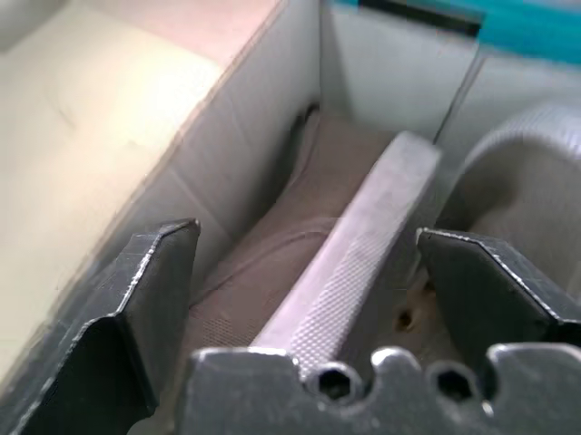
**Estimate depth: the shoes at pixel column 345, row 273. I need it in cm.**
14.1 centimeters.

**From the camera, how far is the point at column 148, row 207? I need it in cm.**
12.7 centimeters.

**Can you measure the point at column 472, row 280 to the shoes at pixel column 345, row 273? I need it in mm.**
67 millimeters.

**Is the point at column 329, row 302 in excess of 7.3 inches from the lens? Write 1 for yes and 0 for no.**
0

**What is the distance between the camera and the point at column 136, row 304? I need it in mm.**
61 millimeters.

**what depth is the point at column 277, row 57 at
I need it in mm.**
176 millimeters.

